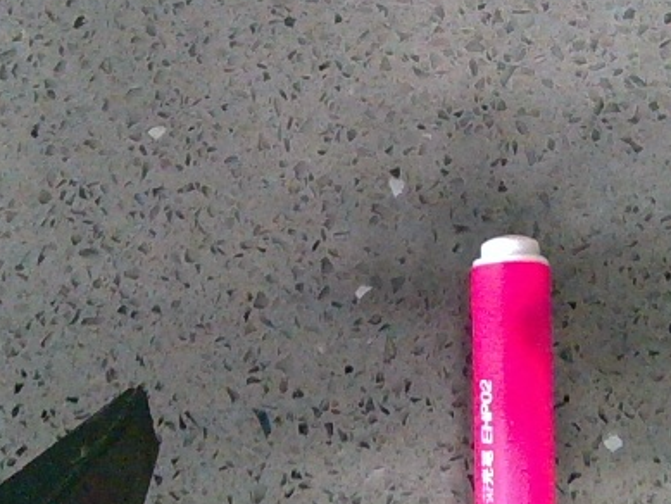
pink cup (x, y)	Not found.
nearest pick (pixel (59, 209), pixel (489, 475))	pixel (489, 475)
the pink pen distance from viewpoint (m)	0.121
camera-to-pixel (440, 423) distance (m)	0.134
